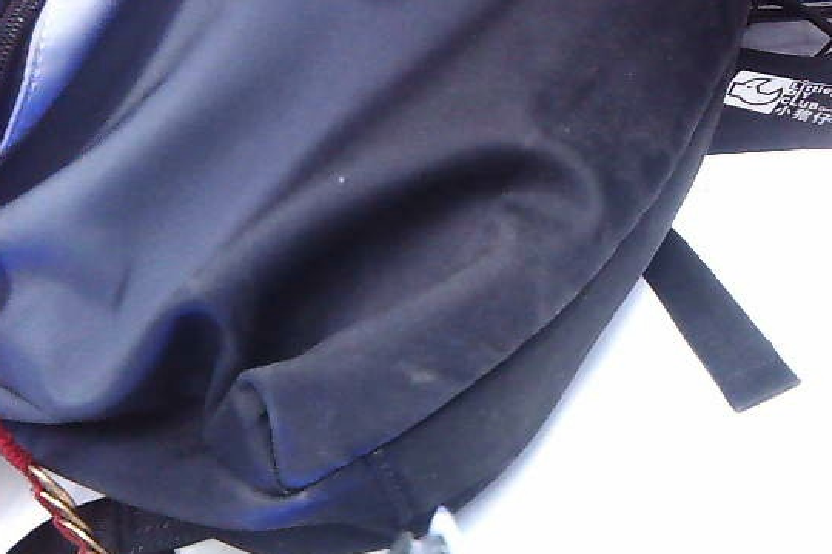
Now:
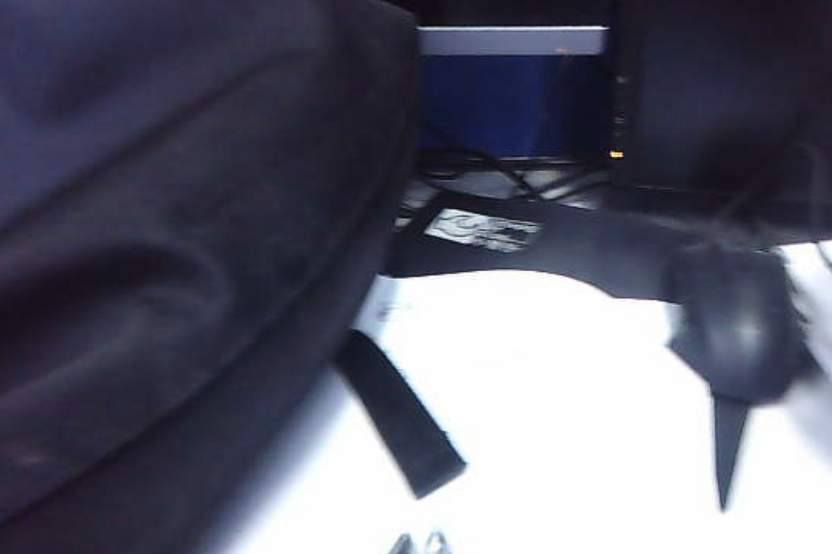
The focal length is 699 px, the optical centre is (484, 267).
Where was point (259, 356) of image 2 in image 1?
[610, 265]
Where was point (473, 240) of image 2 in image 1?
[777, 109]
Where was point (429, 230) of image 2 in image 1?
[725, 98]
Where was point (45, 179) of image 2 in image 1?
[395, 65]
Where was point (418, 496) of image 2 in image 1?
[737, 407]
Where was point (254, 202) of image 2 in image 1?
[615, 89]
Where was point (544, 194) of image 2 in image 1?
out of view
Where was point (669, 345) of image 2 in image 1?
out of view
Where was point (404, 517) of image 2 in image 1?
[729, 433]
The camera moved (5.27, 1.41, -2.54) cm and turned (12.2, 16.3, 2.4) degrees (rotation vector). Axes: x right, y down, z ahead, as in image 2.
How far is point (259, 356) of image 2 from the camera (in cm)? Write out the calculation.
Same point in image 1: (610, 265)
Lens distortion: small
Without the rotation = (610, 265) rotated by (-12.2, -16.3, -2.4) degrees = (412, 415)
Parallax in x = 412 - 259 = 153 px
Pixels from centre = 412 - 484 = -72 px
Depth = (focal length * move right - pixels from centre * move ahead) / parallax = (699 * 5.27 - (-72) * (-2.54)) / 153 = (3683.73 - 182.88) / 153 = 3500.85 / 153 = 22.9 cm
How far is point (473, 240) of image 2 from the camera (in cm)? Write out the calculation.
Same point in image 1: (777, 109)
Lens distortion: small
Without the rotation = (777, 109) rotated by (-12.2, -16.3, -2.4) degrees = (555, 260)
Parallax in x = 555 - 473 = 82 px
Pixels from centre = 555 - 484 = 71 px
Depth = (focal length * move right - pixels from centre * move ahead) / parallax = (699 * 5.27 - 71 * (-2.54)) / 82 = (3683.73 - (-180.34)) / 82 = 3864.07 / 82 = 47.1 cm
